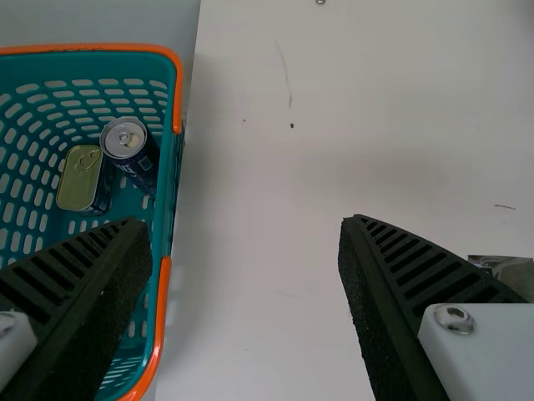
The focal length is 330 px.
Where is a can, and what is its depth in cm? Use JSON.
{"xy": [127, 142], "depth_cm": 37.0}
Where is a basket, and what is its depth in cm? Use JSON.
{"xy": [62, 91], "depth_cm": 42.8}
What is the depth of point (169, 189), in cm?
31.6
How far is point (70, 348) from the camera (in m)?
0.07
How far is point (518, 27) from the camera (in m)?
0.45
